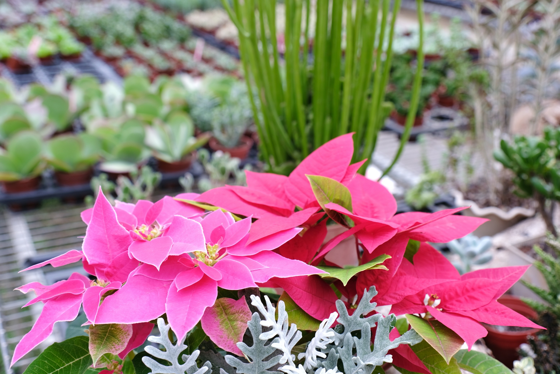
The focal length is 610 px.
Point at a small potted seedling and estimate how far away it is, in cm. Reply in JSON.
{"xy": [174, 142], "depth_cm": 145.3}
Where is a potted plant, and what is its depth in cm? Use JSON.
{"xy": [224, 114], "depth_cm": 152.8}
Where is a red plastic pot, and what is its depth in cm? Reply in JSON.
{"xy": [508, 337], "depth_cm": 94.4}
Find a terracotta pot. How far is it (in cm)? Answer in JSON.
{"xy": [492, 215], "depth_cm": 126.2}
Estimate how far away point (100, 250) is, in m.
0.694
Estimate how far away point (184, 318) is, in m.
0.646
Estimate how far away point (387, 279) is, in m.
0.700
